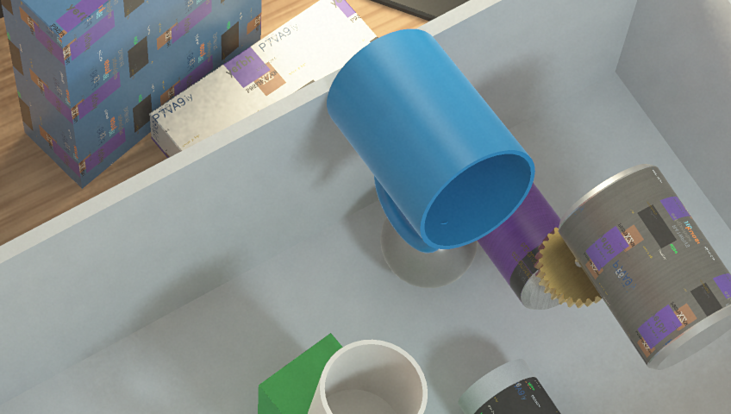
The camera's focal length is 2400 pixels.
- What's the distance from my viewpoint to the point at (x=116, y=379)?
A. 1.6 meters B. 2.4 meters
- A
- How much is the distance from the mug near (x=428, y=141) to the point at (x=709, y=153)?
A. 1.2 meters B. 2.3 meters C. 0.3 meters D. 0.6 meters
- C
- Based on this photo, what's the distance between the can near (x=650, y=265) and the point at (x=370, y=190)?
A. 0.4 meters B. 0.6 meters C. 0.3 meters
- C
